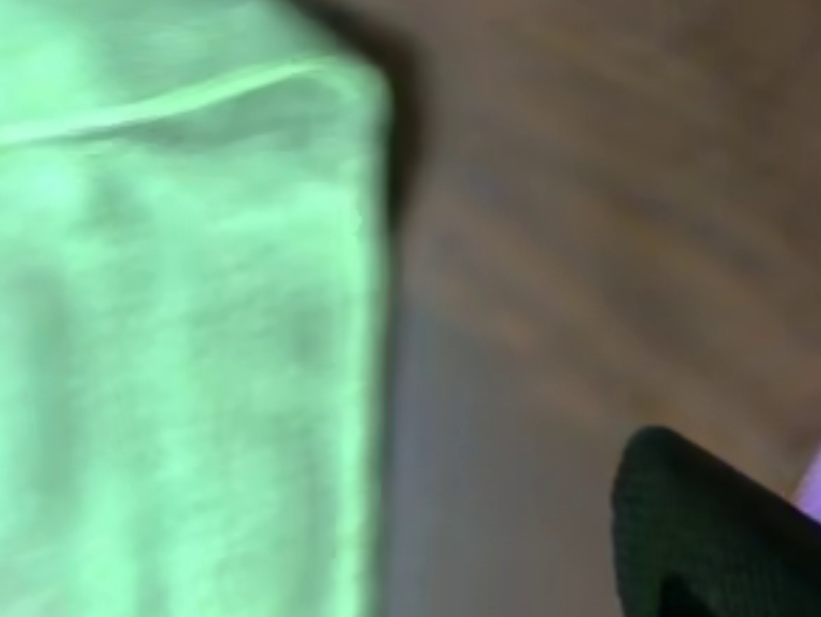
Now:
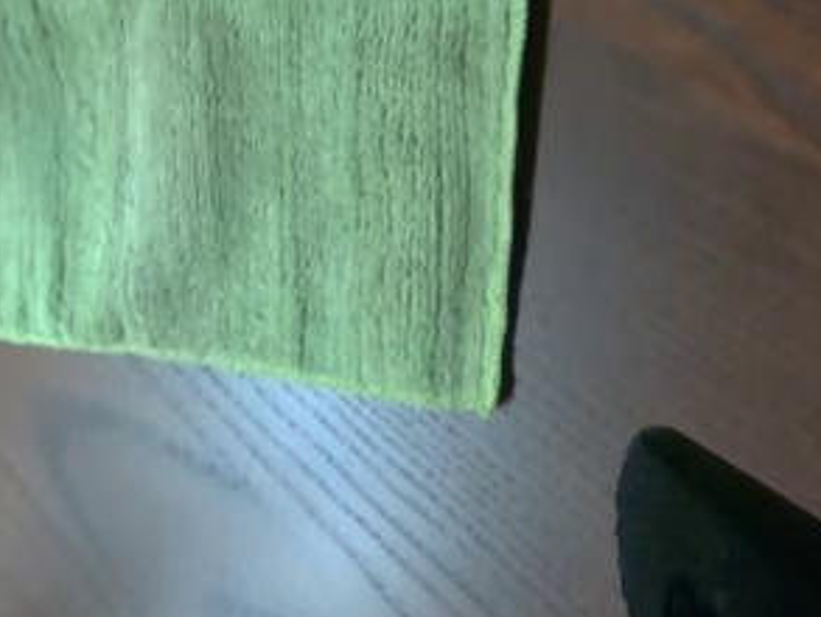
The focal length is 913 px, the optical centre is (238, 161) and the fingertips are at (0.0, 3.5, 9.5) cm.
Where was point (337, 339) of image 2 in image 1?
out of view
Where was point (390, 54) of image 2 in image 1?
[237, 330]
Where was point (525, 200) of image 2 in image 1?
[389, 478]
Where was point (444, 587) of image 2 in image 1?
out of view
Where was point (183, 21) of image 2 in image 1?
[6, 281]
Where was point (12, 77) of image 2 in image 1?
out of view
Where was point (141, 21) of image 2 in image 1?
out of view
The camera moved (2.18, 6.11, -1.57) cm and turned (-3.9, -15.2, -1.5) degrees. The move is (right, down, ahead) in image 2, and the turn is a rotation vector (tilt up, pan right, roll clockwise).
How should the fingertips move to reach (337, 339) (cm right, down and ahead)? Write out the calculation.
In image 1: out of view, so can't triangulate
Estimated depth: about 27.9 cm
Right of the camera = (x - centre x) * depth / focal length = (337 - 238) * 27.9 / 913 = 3.0 cm
Down from the camera = (y - centre y) * depth / focal length = (339 - 161) * 27.9 / 913 = 5.4 cm
From the fingertips = (right, down, depth) - fingertips = (3.0, 5.4, 27.9) - (0.0, 3.5, 9.5) = (3.0, 1.9, 18.4) cm
Would the fingertips close on that exact spot? no
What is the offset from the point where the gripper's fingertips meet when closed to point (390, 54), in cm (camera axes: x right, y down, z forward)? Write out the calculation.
In image 1: (237, 330)
Lens distortion: small
With the camera's turn undone = (237, 330) rotated by (3.9, 15.2, 1.5) degrees = (480, 274)
Disparity in y = 274 - 54 = 220 px
Pixels from centre = 274 - 161 = 113 px
Depth = (focal length * move down - pixels from centre * move ahead) / disparity = (913 * 6.11 - 113 * (-1.57)) / 220 = (5578.43 - (-177.41)) / 220 = 5755.84 / 220 = 26.2 cm
Right of the camera = (x - centre x) * depth / focal length = (390 - 238) * 26.2 / 913 = 4.4 cm
Down from the camera = (y - centre y) * depth / focal length = (54 - 161) * 26.2 / 913 = -3.1 cm
From the fingertips = (right, down, depth) - fingertips = (4.4, -3.1, 26.2) - (0.0, 3.5, 9.5) = (4.4, -6.6, 16.7) cm
Would the fingertips close on that exact spot? no
